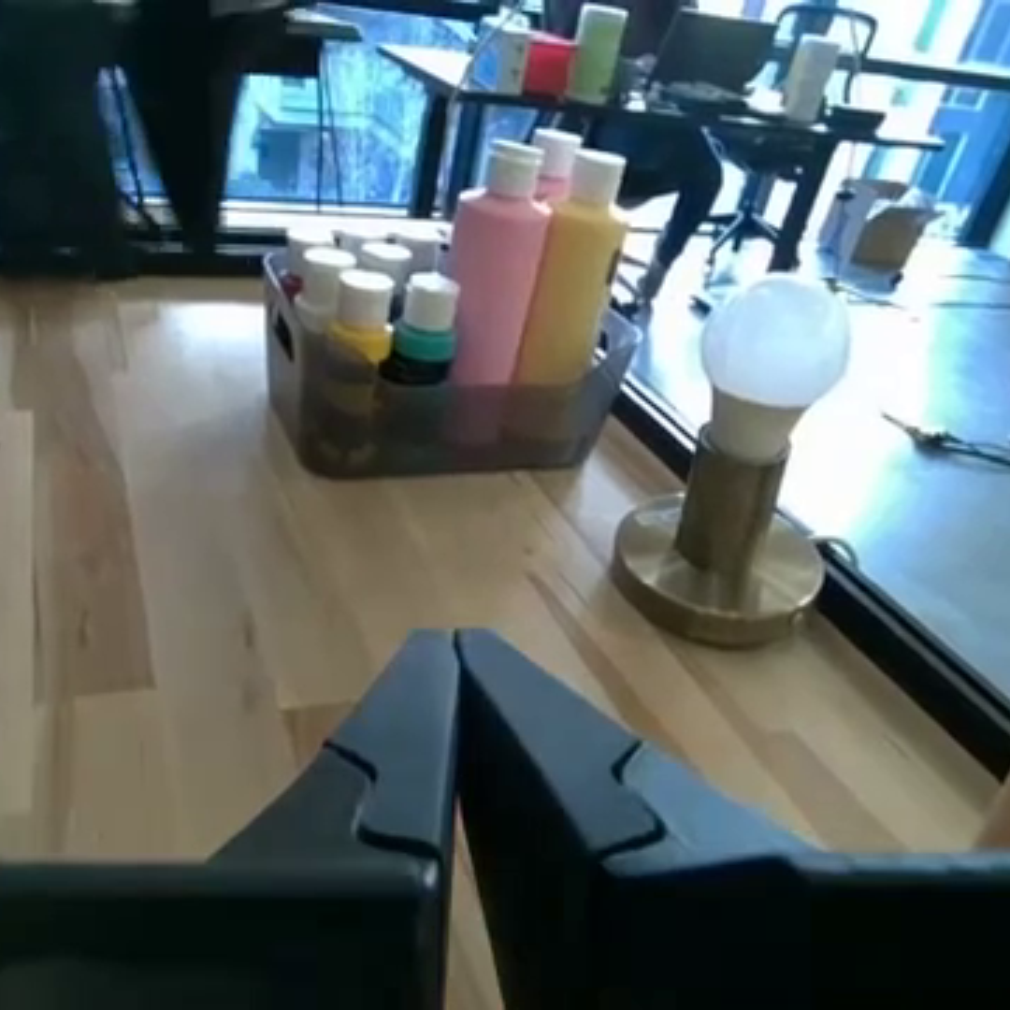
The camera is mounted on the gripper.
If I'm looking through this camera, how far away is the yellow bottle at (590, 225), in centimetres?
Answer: 47.6 cm
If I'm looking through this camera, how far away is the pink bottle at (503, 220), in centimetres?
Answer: 46.6 cm
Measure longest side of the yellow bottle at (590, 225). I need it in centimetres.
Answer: 12.4 cm
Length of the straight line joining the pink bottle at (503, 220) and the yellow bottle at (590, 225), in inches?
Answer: 1.9 in
